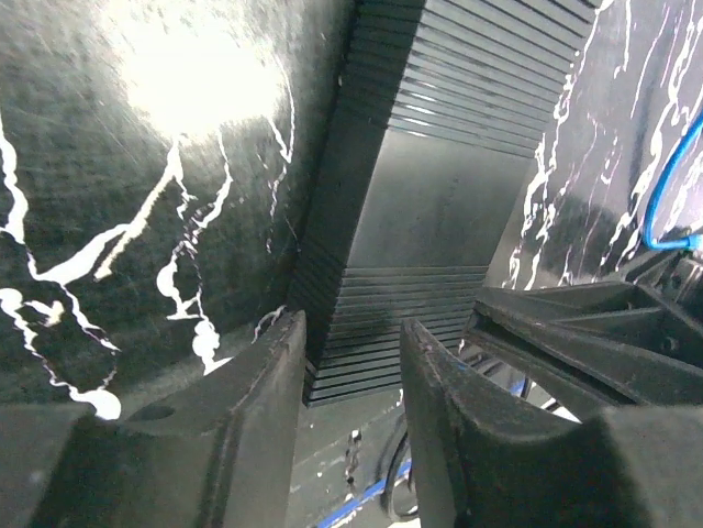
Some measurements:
Find the distance between pixel (241, 476) and the camera.

About 69mm.

Find the distance between pixel (157, 414) and the camera.

About 72mm.

Find the distance between pixel (629, 105) and the camera.

About 255mm.

Find the distance between pixel (516, 263) and the camera.

About 256mm.

Find the distance between pixel (532, 186) and the camera.

About 229mm.

Find the distance between pixel (380, 110) and the camera.

About 122mm.

Camera-to-pixel (627, 242) range?

About 359mm.

